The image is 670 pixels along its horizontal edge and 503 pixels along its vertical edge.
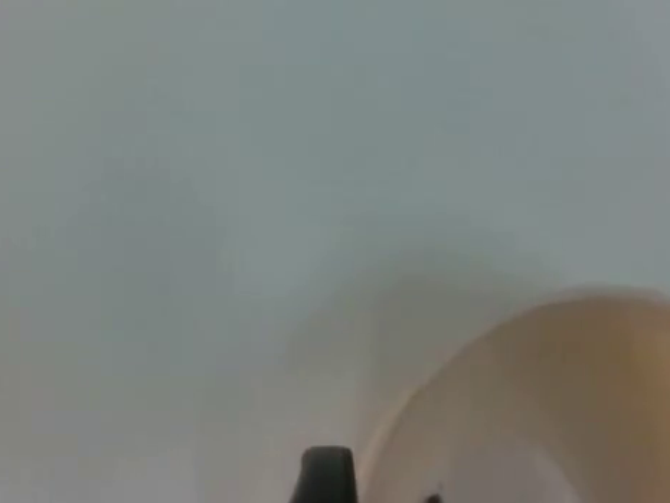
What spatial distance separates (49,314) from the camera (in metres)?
0.257

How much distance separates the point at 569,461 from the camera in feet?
0.962

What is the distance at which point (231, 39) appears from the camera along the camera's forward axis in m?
0.287

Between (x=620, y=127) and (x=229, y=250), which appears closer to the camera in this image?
(x=229, y=250)

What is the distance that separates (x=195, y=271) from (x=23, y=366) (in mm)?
58

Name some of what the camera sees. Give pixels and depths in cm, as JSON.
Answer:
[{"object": "bowl", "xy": [631, 395], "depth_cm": 27.1}]

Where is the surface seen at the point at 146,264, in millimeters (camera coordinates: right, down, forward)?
(-58, 4, 268)

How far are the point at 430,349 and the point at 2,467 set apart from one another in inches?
5.36

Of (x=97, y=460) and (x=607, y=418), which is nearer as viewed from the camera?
(x=97, y=460)

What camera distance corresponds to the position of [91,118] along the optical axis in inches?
10.63

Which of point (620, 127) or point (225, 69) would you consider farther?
point (620, 127)

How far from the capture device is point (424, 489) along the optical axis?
27.9cm

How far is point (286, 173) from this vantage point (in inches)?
11.27

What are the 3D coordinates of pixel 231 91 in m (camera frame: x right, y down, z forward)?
(-0.034, -0.052, 0.285)

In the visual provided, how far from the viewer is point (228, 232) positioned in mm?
277

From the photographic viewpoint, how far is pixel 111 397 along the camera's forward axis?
0.259 meters

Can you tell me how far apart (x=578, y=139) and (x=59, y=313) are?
18.7 cm
